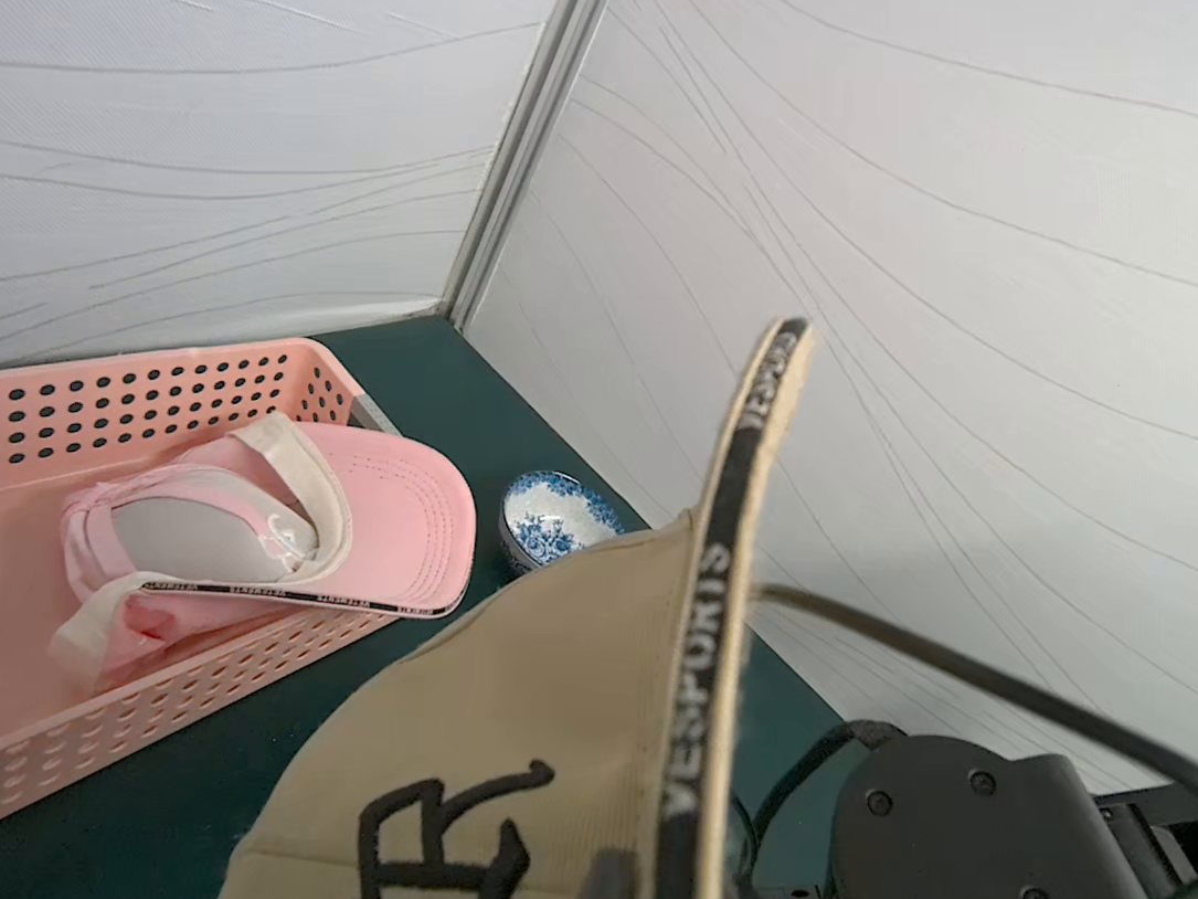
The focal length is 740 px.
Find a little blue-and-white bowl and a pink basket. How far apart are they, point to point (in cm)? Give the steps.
Little blue-and-white bowl: pixel (559, 522), depth: about 66.5 cm
Pink basket: pixel (71, 410), depth: about 45.8 cm
Offset across the image: about 28.4 cm
Depth offset = 66.5 - 45.8 = 20.7 cm
Distance = sqrt(offset across the image^2 + depth offset^2) = sqrt(28.4^2 + 20.7^2) = 35.1 cm
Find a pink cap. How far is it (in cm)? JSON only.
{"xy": [402, 522], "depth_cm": 47.8}
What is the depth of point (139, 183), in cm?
52.1
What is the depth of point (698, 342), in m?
0.75
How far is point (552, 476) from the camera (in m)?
0.66
